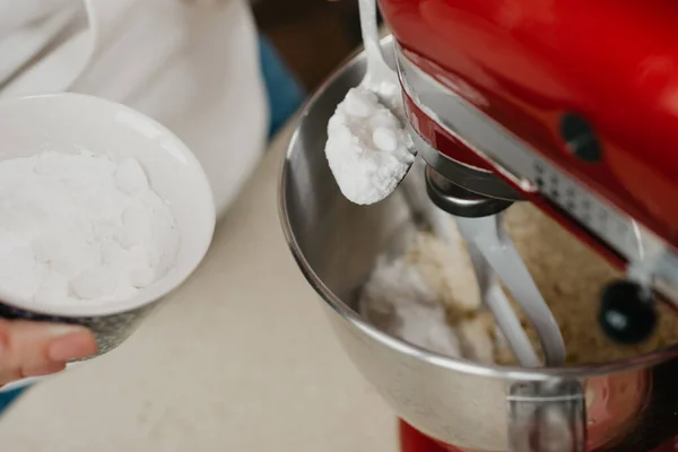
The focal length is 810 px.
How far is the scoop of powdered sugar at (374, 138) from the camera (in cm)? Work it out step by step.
Endpoints: (331, 115), (397, 185)
True size ≈ 4.9 cm
Size in pixels = √((397 - 331)² + (185 - 115)²) = 96 px
Distance from the camera = focal length · true size / size in pixels = 810 · 4.9 / 96 = 41.3 cm
